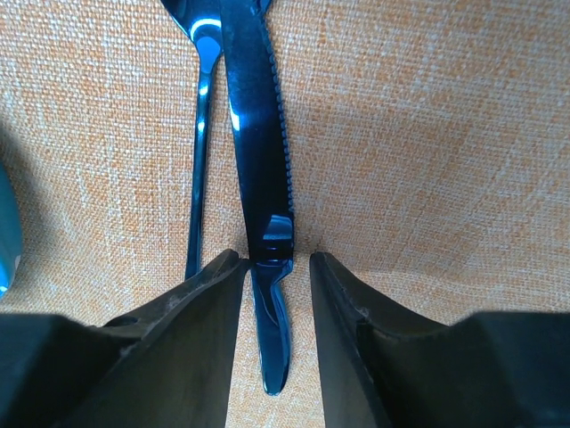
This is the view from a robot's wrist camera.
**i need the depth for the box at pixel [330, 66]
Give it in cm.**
Can't see any box.

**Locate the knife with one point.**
[258, 133]

